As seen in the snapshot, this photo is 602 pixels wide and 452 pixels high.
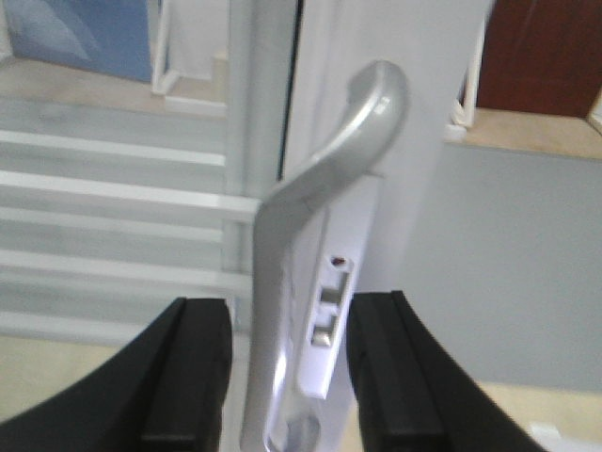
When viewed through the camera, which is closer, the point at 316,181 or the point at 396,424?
the point at 396,424

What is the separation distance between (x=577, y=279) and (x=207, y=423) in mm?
1953

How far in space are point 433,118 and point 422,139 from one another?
12mm

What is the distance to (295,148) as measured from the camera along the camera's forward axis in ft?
0.92

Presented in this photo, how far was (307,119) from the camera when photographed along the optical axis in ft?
0.87

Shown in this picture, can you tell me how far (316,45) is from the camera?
0.776ft

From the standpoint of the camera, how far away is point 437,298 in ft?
5.19

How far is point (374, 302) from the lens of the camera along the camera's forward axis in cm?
10.6

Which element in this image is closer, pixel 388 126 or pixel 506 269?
pixel 388 126

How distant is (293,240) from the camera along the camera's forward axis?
24.1cm

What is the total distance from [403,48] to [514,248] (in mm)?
1815

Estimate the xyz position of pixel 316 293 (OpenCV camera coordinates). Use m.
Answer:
(0.015, 0.053, 0.280)

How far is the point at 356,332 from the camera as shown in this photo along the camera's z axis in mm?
104

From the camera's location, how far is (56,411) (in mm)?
71

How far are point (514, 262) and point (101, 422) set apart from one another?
191.0cm

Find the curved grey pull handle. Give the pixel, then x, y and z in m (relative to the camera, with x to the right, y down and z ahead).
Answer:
[329, 160], at (0.017, -0.020, 0.208)

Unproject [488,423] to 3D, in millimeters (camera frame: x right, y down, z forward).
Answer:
(30, 33, 72)
